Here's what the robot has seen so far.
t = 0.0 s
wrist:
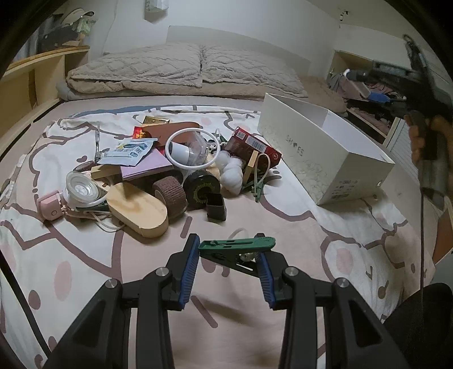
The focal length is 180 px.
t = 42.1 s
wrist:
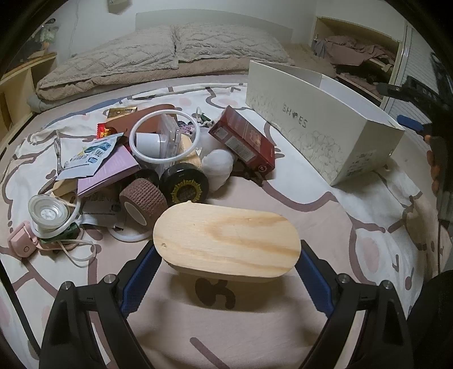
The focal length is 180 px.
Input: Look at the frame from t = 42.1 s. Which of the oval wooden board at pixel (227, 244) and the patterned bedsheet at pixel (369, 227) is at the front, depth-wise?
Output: The oval wooden board.
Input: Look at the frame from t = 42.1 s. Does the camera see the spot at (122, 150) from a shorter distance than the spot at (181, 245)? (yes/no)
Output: No.
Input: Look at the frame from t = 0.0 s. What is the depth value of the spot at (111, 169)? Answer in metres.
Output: 0.207 m.
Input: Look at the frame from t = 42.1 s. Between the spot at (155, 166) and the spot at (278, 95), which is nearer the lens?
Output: The spot at (155, 166).
